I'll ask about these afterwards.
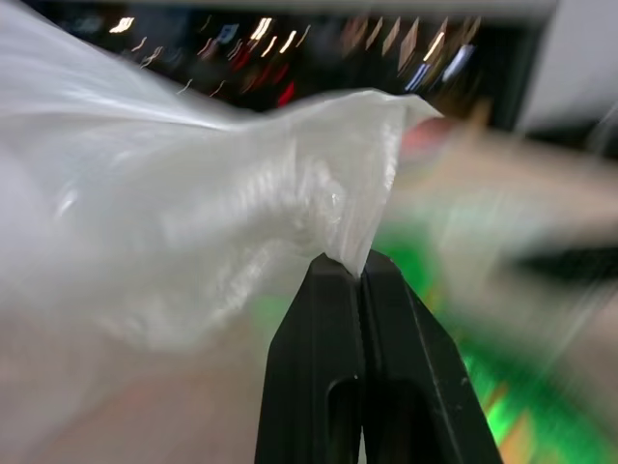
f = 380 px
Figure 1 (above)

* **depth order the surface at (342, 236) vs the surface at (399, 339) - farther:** The surface at (342, 236).
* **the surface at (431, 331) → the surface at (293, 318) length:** 0.024 meters.
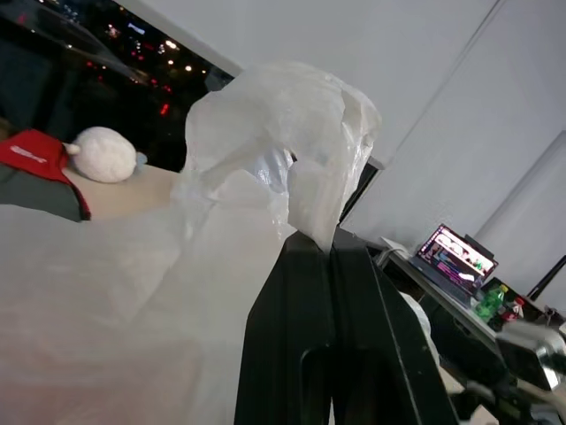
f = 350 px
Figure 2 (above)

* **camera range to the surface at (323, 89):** 0.098 meters.
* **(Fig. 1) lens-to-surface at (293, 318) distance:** 0.069 meters.
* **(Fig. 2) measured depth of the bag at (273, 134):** 0.105 meters.
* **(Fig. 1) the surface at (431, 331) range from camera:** 0.065 meters.
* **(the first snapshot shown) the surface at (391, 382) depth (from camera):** 0.057 meters.
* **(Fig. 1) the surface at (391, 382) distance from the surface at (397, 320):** 0.011 meters.
